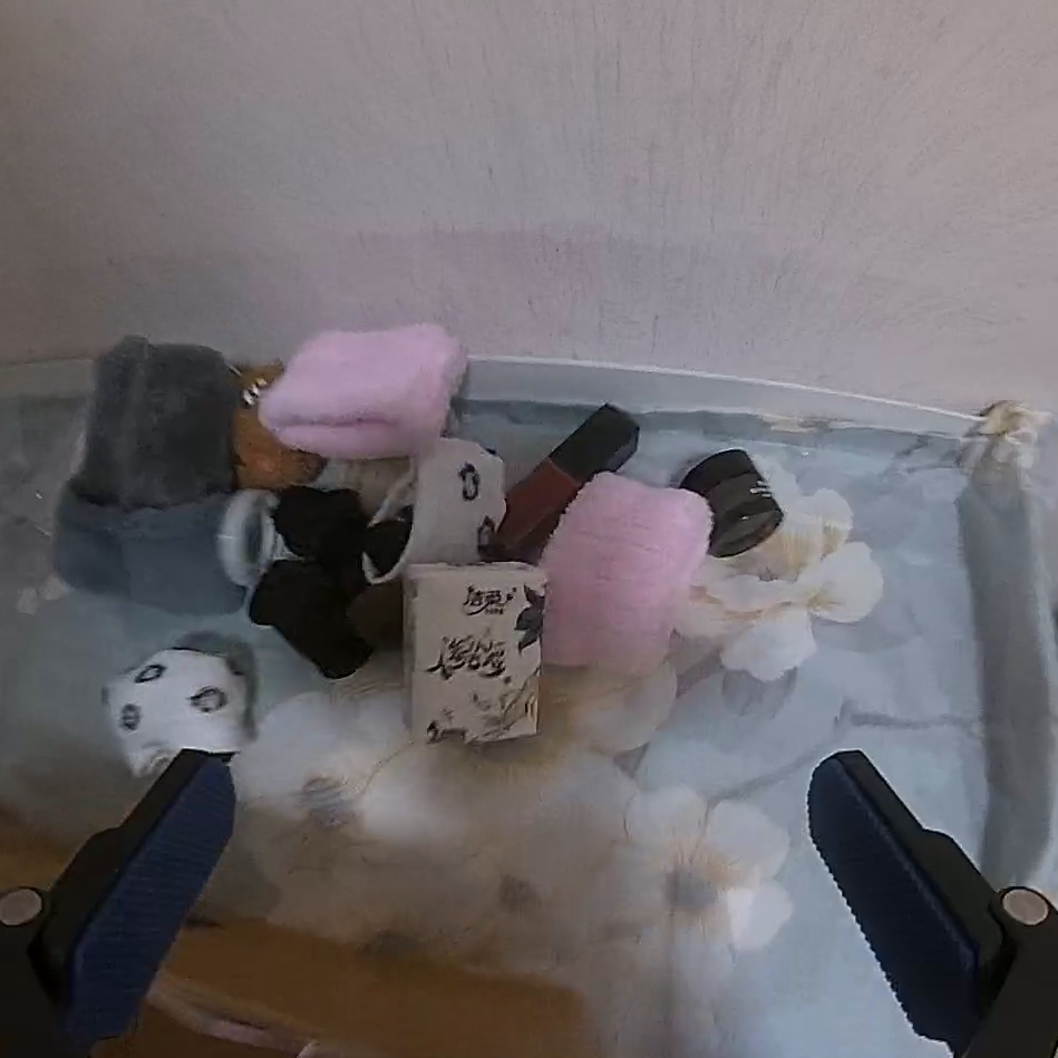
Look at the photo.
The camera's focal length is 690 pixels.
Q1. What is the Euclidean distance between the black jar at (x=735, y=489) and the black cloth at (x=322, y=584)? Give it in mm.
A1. 170

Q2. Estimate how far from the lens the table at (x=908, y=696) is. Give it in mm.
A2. 252

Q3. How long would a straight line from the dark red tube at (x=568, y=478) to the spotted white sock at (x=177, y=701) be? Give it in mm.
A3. 185

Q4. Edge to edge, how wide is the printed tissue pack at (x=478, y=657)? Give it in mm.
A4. 47

